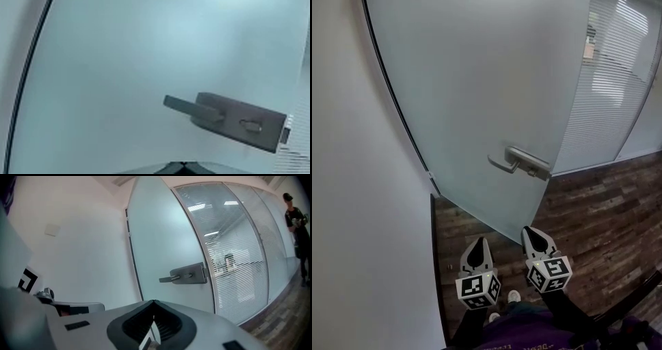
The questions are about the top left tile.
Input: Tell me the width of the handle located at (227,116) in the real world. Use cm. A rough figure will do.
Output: 7 centimetres wide.
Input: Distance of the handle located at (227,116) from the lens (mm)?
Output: Depth: 377 millimetres.
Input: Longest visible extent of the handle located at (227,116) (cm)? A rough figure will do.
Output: Looks like 23 centimetres.
